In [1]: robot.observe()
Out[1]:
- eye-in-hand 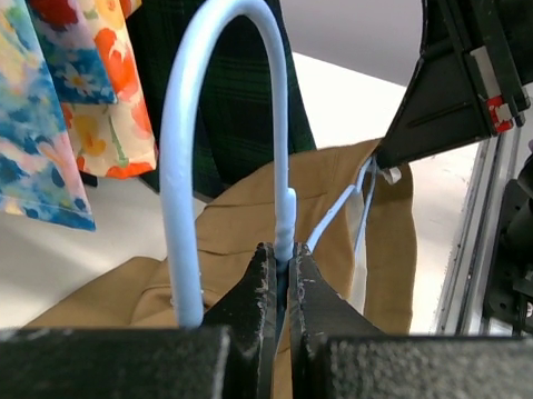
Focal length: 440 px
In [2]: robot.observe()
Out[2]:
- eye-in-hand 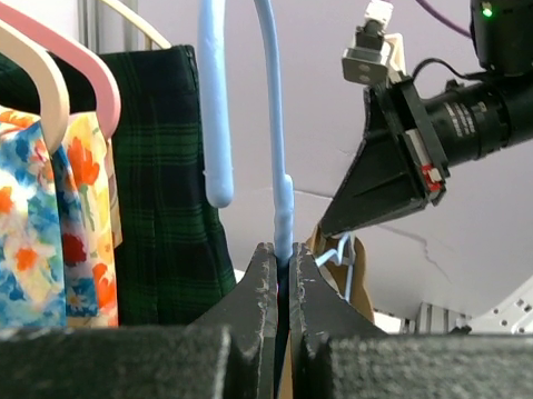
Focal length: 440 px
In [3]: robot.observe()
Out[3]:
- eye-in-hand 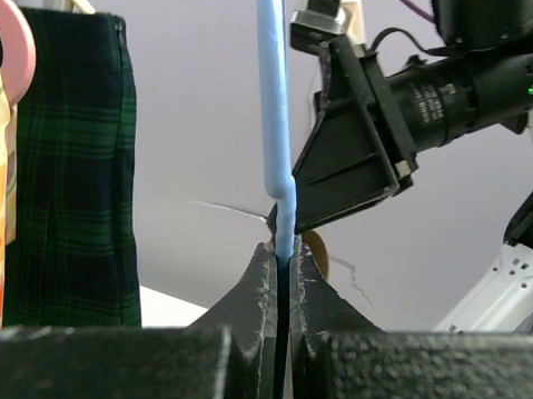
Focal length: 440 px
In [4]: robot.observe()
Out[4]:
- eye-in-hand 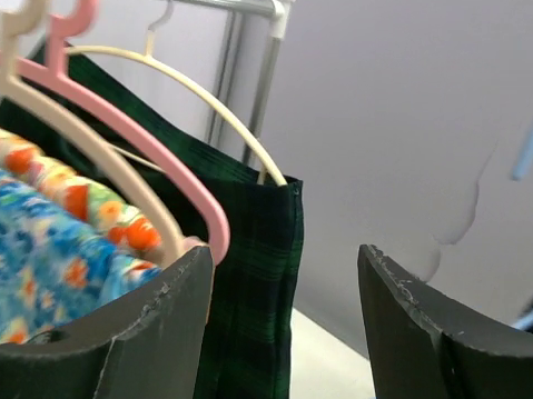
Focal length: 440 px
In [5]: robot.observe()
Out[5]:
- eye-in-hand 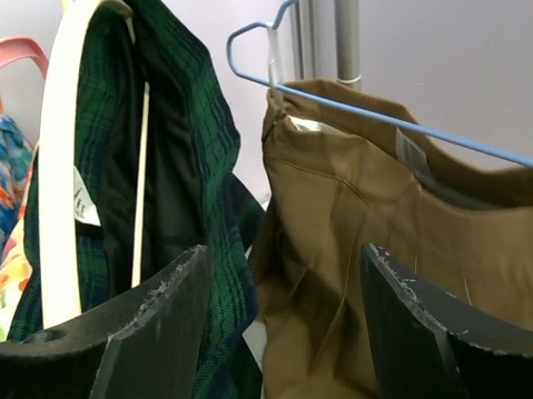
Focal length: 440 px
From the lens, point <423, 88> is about 61.2 cm away.
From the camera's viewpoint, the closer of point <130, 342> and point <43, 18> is point <130, 342>.
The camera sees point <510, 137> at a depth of 55.6 cm.
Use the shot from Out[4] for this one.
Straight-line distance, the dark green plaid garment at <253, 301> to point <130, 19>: 52.3 cm.
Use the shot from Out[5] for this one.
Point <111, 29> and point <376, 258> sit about 30.9 cm from each other.
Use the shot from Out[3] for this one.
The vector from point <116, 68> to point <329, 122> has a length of 17.6 cm.
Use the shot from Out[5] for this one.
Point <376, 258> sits 13.1 cm from the camera.
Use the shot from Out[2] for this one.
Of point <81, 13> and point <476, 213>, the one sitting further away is point <81, 13>.
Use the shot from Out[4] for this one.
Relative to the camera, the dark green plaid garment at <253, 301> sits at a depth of 48.2 cm.
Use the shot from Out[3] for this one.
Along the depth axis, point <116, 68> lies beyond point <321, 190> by 6.8 cm.
